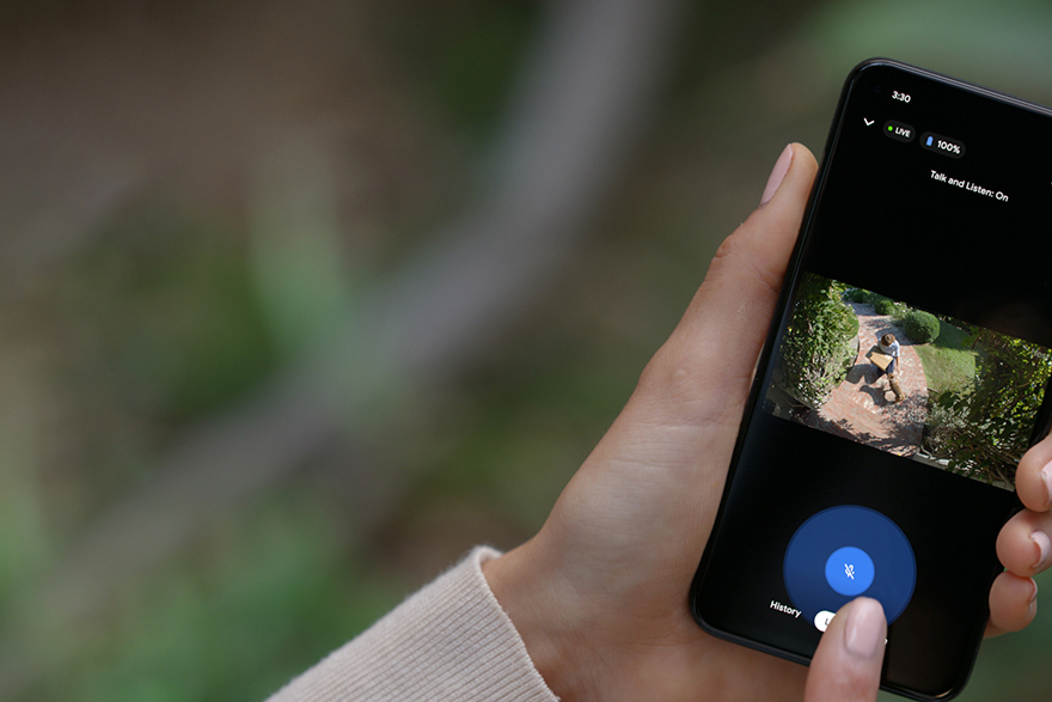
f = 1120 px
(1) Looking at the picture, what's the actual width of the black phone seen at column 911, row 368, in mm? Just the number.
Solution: 69
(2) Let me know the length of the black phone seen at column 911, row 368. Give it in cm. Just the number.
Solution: 14.3
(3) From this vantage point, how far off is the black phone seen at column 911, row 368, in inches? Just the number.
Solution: 10.4
